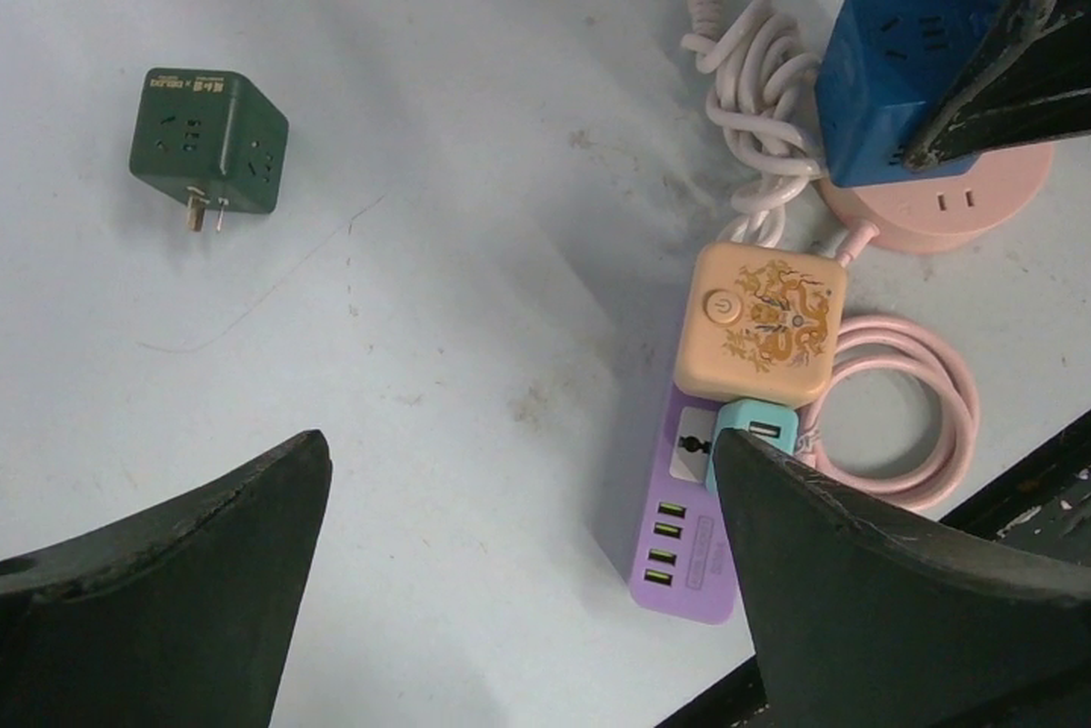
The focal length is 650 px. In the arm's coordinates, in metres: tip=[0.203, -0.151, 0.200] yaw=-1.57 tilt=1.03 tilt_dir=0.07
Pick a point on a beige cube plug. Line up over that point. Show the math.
Beige cube plug: pixel (765, 299)
Spot straight below the gripper: (567, 453)
Offset right in the picture ≈ 0.081 m
Offset up in the picture ≈ 0.057 m
Picture right, in the arm's axes = (cos(yaw), sin(yaw)) = (cos(-1.57), sin(-1.57)) = (0.001, -1.000)
Picture up, in the arm's axes = (-sin(yaw), cos(yaw)) = (1.000, 0.001)
Move = offset right · picture right + offset up · picture up = 0.081 · (0.001, -1.000) + 0.057 · (1.000, 0.001) = (0.057, -0.081) m
Goal = tip + move = (0.203, -0.151) + (0.057, -0.081) = (0.260, -0.232) m
Distance to move = √(0.057² + (-0.081)²) = 0.099 m
Lined up already (within 0.02 m)? 0.099 ≥ 0.02, so no
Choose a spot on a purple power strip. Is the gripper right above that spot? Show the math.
Purple power strip: pixel (681, 572)
Spot straight below the gripper: (567, 453)
Offset right in the picture ≈ 0.053 m
Offset up in the picture ≈ -0.054 m
Picture right, in the arm's axes = (cos(yaw), sin(yaw)) = (cos(-1.57), sin(-1.57)) = (0.001, -1.000)
Picture up, in the arm's axes = (-sin(yaw), cos(yaw)) = (1.000, 0.001)
Move = offset right · picture right + offset up · picture up = 0.053 · (0.001, -1.000) + (-0.054) · (1.000, 0.001) = (-0.054, -0.053) m
Goal = tip + move = (0.203, -0.151) + (-0.054, -0.053) = (0.149, -0.204) m
Distance to move = √((-0.054)² + (-0.053)²) = 0.076 m
Lined up (within 0.02 m)? 0.076 ≥ 0.02, so no
